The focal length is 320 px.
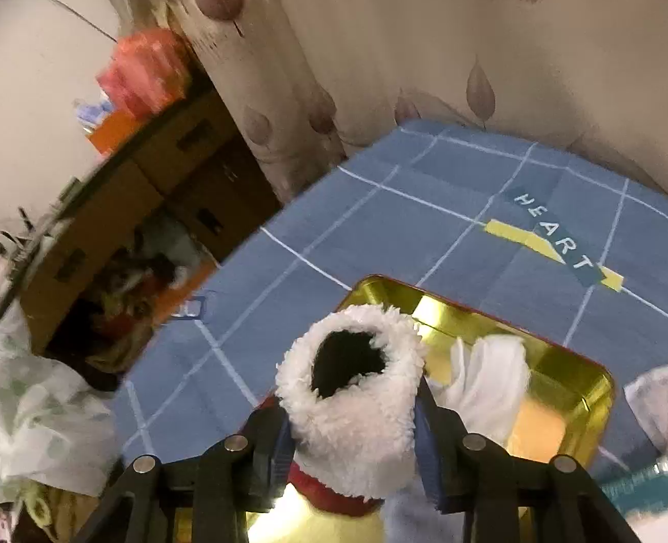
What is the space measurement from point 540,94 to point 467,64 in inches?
3.88

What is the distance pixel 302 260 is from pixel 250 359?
113mm

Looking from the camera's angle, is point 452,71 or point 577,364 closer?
point 577,364

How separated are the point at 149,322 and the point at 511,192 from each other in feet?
3.182

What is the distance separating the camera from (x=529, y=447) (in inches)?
5.57

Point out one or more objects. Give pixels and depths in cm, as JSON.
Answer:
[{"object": "white fleece cuff", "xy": [353, 416], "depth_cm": 9.6}, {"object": "white cloth", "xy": [489, 380], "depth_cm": 13.9}]

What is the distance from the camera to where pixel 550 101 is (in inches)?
10.00

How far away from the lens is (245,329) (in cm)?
29.4

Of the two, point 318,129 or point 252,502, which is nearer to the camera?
point 252,502

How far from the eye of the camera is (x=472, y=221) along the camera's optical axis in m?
0.276

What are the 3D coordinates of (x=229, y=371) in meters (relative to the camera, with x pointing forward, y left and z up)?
(0.268, 0.096, -0.090)

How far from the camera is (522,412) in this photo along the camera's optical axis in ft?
0.514

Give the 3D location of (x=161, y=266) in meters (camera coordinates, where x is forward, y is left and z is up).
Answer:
(0.909, 0.554, 0.026)

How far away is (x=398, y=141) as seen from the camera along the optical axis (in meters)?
0.410

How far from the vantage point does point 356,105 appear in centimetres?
47.6

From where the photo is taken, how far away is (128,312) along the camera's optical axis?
83.6 centimetres

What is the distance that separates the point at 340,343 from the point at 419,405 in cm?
3.9

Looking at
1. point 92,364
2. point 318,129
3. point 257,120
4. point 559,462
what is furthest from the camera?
point 92,364
